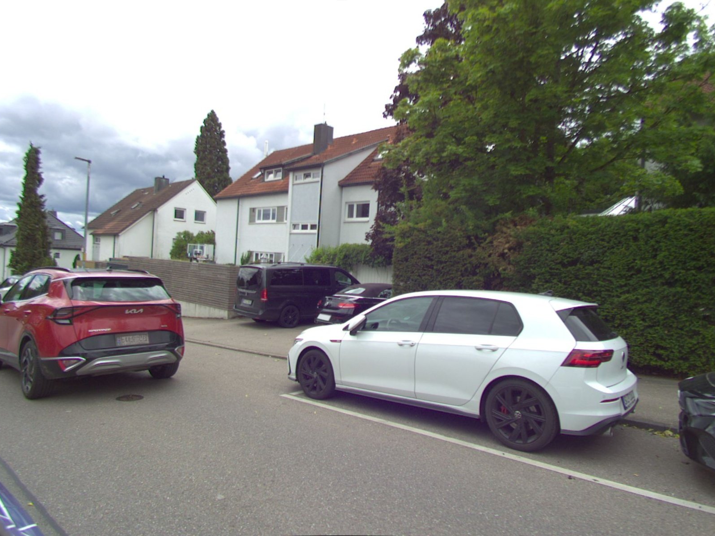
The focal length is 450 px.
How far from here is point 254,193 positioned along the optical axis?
28.4m

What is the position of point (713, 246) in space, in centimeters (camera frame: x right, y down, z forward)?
(509, -30, 654)

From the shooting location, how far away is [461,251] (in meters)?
9.04

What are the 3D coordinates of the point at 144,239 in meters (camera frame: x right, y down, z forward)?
(-18.27, -2.38, 37.59)

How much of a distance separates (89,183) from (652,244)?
18667 mm

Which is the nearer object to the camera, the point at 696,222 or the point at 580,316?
the point at 580,316

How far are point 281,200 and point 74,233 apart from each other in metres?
49.3

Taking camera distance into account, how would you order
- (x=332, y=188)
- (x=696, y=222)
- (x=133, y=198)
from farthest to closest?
(x=133, y=198) > (x=332, y=188) > (x=696, y=222)

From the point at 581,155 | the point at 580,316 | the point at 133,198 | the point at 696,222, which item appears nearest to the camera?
the point at 580,316

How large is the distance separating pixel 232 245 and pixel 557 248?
25.7m

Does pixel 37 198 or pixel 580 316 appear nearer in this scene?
pixel 580 316

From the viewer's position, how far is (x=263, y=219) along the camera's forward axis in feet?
92.9

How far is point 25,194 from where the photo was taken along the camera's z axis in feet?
126

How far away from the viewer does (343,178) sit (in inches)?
906

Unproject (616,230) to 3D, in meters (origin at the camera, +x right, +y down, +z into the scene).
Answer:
(4.12, -0.58, 7.23)

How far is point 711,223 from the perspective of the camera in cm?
647

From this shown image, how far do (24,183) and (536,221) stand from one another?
44.6 meters

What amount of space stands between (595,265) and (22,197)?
46.1 meters

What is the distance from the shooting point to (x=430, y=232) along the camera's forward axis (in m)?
9.55

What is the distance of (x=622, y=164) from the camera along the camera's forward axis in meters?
10.8

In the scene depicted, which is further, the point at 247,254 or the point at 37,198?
the point at 37,198

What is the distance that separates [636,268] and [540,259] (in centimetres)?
147

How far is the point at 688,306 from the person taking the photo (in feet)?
22.0
